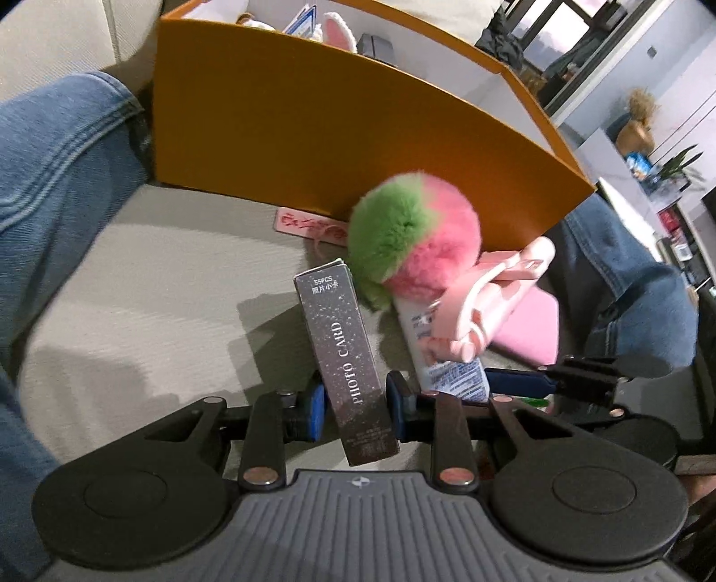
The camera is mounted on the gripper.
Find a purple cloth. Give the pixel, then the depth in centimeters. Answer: not in this picture
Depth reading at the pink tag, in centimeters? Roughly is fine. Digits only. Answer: 23
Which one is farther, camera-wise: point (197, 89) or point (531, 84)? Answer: point (531, 84)
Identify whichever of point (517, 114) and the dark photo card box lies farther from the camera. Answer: point (517, 114)
